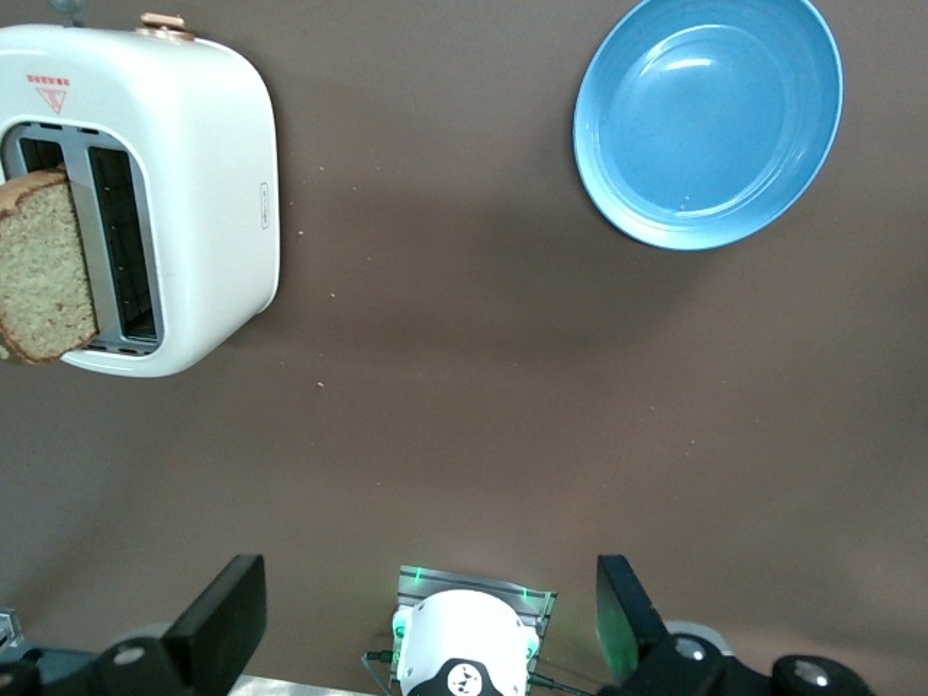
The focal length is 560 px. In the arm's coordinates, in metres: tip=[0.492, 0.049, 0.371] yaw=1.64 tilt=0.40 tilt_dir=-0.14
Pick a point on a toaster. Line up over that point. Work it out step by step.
Toaster: pixel (155, 116)
Spot straight below the gripper: (491, 228)
Offset right in the picture ≈ -0.189 m
Offset up in the picture ≈ 0.109 m
Picture right, in the arm's axes = (cos(yaw), sin(yaw)) = (cos(1.64), sin(1.64)) = (-0.069, 0.998)
Picture up, in the arm's axes = (-sin(yaw), cos(yaw)) = (-0.998, -0.069)
Move = offset right × picture right + offset up × picture up = -0.189 × (-0.069, 0.998) + 0.109 × (-0.998, -0.069) = (-0.096, -0.196) m
New position = tip + move = (0.492, 0.049) + (-0.096, -0.196) = (0.396, -0.147) m
Distance to move = √((-0.096)² + (-0.196)²) = 0.218 m
Lined up before the move (within 0.02 m)? 0.218 ≥ 0.02, so no
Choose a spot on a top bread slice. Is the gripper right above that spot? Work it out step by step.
Top bread slice: pixel (47, 303)
Spot straight below the gripper: (491, 228)
Offset right in the picture ≈ -0.266 m
Offset up in the picture ≈ 0.006 m (as if seen from straight overhead; perspective puts the point's pixel below the landing spot)
Picture right, in the arm's axes = (cos(yaw), sin(yaw)) = (cos(1.64), sin(1.64)) = (-0.069, 0.998)
Picture up, in the arm's axes = (-sin(yaw), cos(yaw)) = (-0.998, -0.069)
Move = offset right × picture right + offset up × picture up = -0.266 × (-0.069, 0.998) + 0.006 × (-0.998, -0.069) = (0.012, -0.266) m
New position = tip + move = (0.492, 0.049) + (0.012, -0.266) = (0.504, -0.217) m
Distance to move = √(0.012² + (-0.266)²) = 0.266 m
Lined up (within 0.02 m)? 0.266 ≥ 0.02, so no
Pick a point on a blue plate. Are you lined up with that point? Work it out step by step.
Blue plate: pixel (706, 116)
Spot straight below the gripper: (491, 228)
Offset right in the picture ≈ 0.173 m
Offset up in the picture ≈ 0.091 m
Picture right, in the arm's axes = (cos(yaw), sin(yaw)) = (cos(1.64), sin(1.64)) = (-0.069, 0.998)
Picture up, in the arm's axes = (-sin(yaw), cos(yaw)) = (-0.998, -0.069)
Move = offset right × picture right + offset up × picture up = 0.173 × (-0.069, 0.998) + 0.091 × (-0.998, -0.069) = (-0.103, 0.166) m
New position = tip + move = (0.492, 0.049) + (-0.103, 0.166) = (0.389, 0.215) m
Distance to move = √((-0.103)² + 0.166²) = 0.195 m
Lined up (within 0.02 m)? 0.195 ≥ 0.02, so no
